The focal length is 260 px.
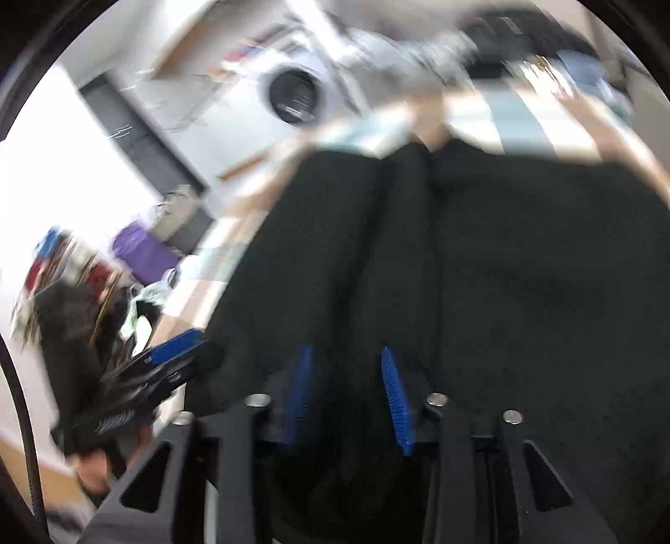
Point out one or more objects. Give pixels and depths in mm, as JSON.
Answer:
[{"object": "garment", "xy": [522, 293], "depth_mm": 122}]

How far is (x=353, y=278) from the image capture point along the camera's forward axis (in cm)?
16.7

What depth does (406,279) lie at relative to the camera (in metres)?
0.154

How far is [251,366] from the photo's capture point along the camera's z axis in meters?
0.163

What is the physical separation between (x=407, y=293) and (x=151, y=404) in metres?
0.191

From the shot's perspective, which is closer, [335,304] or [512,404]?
[512,404]

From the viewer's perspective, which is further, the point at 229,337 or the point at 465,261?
the point at 229,337

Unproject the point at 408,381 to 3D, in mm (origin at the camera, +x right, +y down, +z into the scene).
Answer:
(24, 36, 91)

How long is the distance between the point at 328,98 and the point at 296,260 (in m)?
1.969

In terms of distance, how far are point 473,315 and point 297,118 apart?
219.5 cm

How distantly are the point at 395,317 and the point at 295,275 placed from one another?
8.1 centimetres

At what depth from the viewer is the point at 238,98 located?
174.5 centimetres

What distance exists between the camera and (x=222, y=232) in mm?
356

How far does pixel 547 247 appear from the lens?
122mm

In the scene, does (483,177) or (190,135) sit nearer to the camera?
(483,177)

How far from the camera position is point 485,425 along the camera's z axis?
0.066m

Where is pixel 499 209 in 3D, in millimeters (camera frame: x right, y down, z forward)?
(110, -57, 153)

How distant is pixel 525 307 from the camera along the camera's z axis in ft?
0.385
